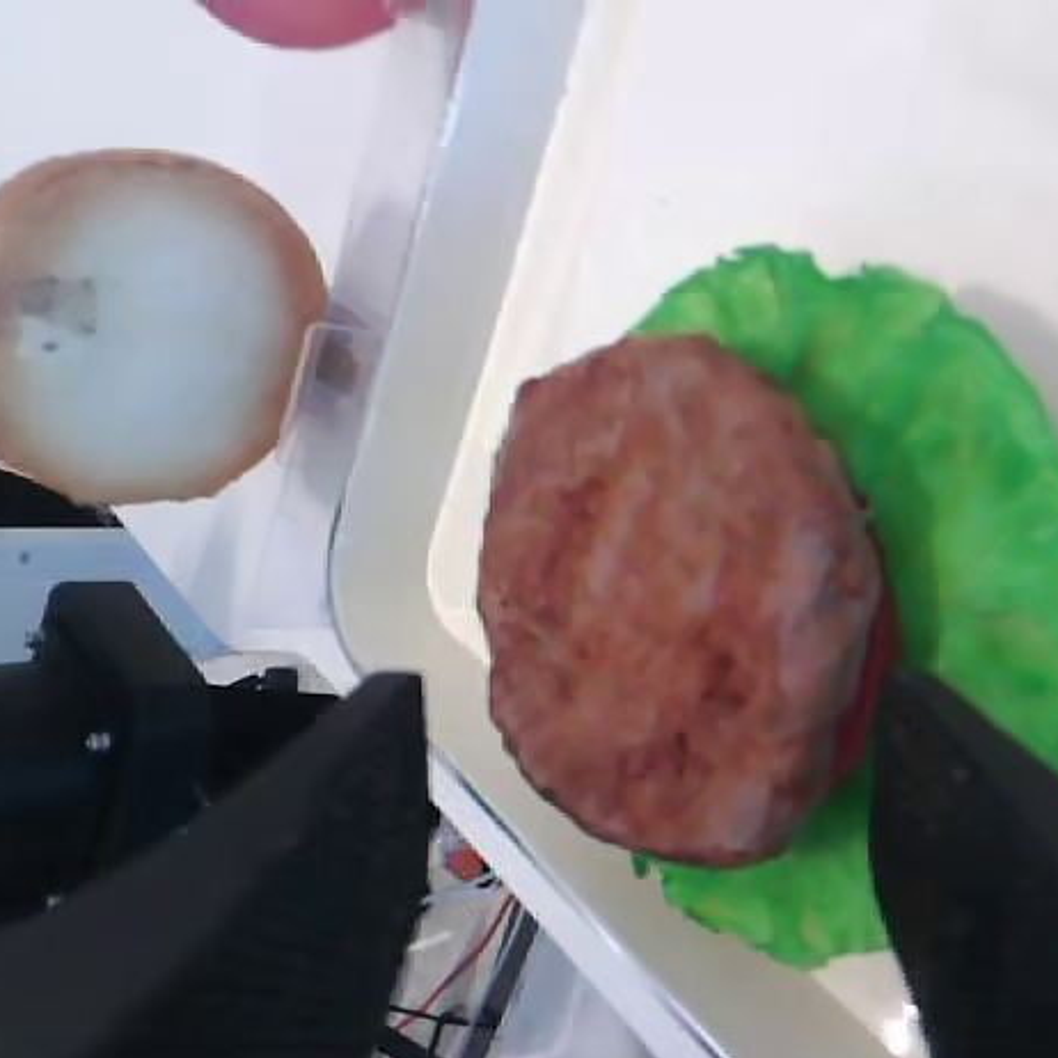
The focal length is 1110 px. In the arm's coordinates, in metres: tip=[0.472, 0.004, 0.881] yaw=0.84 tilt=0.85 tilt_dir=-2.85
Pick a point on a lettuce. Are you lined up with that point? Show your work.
Lettuce: pixel (990, 507)
Spot straight below the gripper: (1023, 675)
Error right in the picture ≈ 0.006 m (measured in the arm's xy plane; from this camera angle, the point appears left of the landing spot)
Error up in the picture ≈ 0.027 m
Picture right, in the arm's axes = (cos(yaw), sin(yaw)) = (cos(0.84), sin(0.84)) = (0.667, 0.745)
Picture up, in the arm's axes = (-sin(yaw), cos(yaw)) = (-0.745, 0.667)
Move = error right × picture right + error up × picture up = 0.006 × (0.667, 0.745) + 0.027 × (-0.745, 0.667) = (-0.016, 0.022) m
Target = tip + move = (0.472, 0.004) + (-0.016, 0.022) = (0.456, 0.026) m
Length of the move = √((-0.016)² + 0.022²) = 0.027 m
Lined up (within 0.02 m)? 0.027 ≥ 0.02, so no
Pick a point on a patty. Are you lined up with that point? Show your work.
Patty: pixel (681, 596)
Spot straight below the gripper: (1023, 675)
Error right in the picture ≈ -0.036 m
Error up in the picture ≈ 0.013 m
Picture right, in the arm's axes = (cos(yaw), sin(yaw)) = (cos(0.84), sin(0.84)) = (0.667, 0.745)
Picture up, in the arm's axes = (-sin(yaw), cos(yaw)) = (-0.745, 0.667)
Move = error right × picture right + error up × picture up = -0.036 × (0.667, 0.745) + 0.013 × (-0.745, 0.667) = (-0.034, -0.018) m
Target = tip + move = (0.472, 0.004) + (-0.034, -0.018) = (0.438, -0.014) m
Length of the move = √((-0.034)² + (-0.018)²) = 0.038 m
Lined up (within 0.02 m)? 0.038 ≥ 0.02, so no
